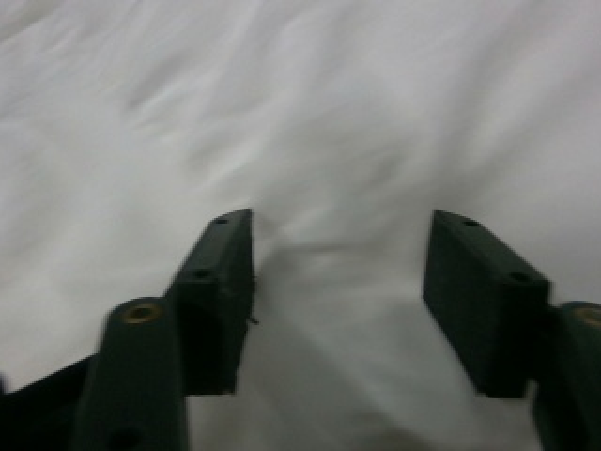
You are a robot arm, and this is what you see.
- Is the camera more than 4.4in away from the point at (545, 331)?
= Nope
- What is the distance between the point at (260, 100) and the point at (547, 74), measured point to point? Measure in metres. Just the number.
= 0.124
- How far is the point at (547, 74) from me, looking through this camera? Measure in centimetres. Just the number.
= 16.7
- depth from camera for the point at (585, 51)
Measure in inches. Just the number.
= 6.7
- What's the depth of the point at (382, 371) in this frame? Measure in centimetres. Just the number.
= 12.2
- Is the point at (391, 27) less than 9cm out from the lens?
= Nope
